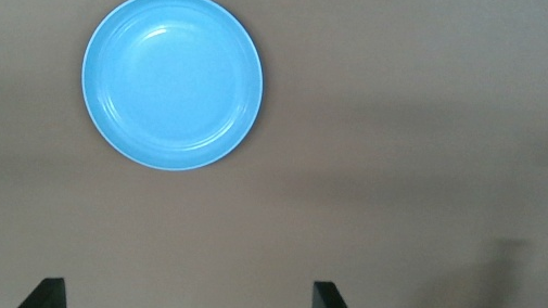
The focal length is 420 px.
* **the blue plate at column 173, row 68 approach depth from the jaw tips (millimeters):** 324
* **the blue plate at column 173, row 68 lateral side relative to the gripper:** left
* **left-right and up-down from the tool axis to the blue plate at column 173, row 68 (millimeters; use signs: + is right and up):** -40, 101
